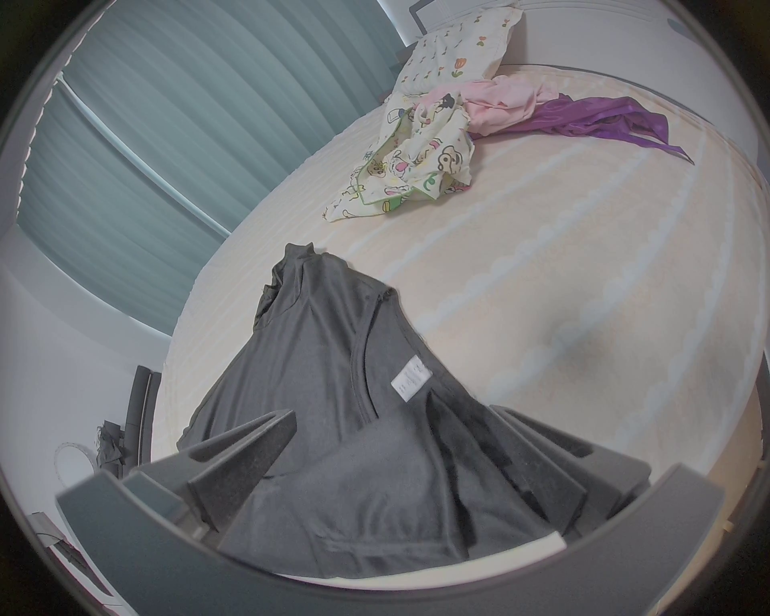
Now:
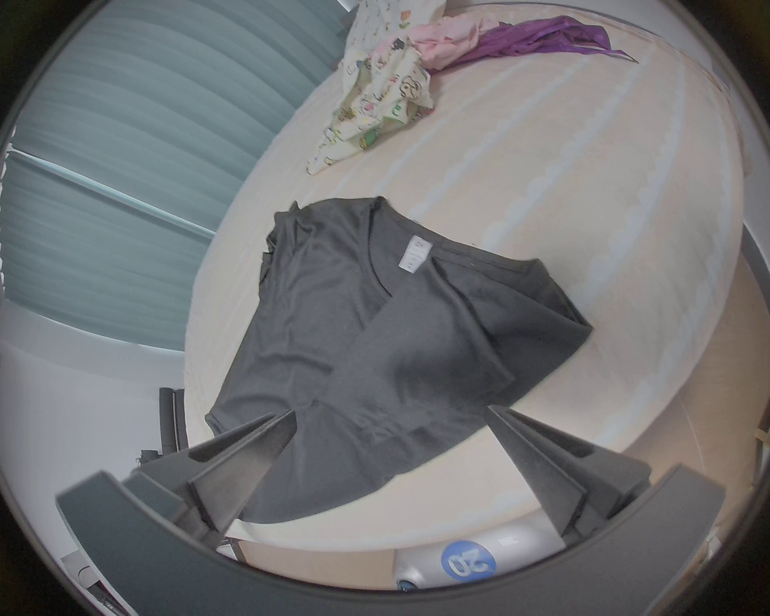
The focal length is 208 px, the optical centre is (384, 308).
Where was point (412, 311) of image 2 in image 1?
[392, 445]
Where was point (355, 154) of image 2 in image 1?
[376, 216]
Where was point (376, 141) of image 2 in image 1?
[400, 207]
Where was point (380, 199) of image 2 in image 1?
[391, 291]
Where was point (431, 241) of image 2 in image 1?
[431, 369]
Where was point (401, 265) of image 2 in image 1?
[393, 384]
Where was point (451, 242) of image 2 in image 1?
[452, 379]
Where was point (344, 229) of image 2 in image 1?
[343, 312]
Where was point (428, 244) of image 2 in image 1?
[428, 372]
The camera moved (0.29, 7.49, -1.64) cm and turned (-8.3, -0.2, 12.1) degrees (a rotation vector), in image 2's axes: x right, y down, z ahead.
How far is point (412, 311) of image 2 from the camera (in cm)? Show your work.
Match in image 1: (392, 445)
Lens distortion: too large to triangulate
Depth ≈ 16.7 cm
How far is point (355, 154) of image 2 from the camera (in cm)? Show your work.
Match in image 1: (376, 216)
Lens distortion: too large to triangulate
Depth ≈ 28.3 cm
